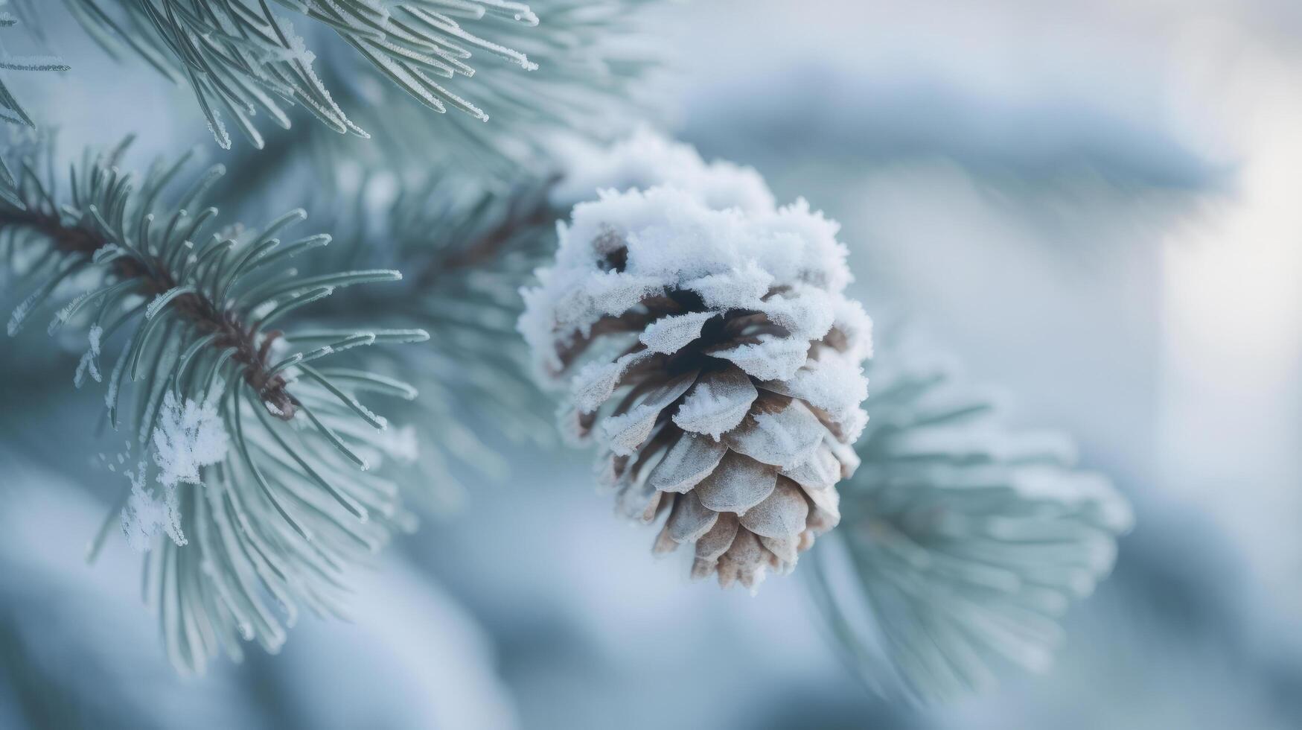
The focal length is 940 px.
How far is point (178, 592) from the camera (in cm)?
12.4
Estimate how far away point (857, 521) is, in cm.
17.6
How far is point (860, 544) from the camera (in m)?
0.176
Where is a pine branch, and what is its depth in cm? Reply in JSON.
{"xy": [957, 536], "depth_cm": 17.3}
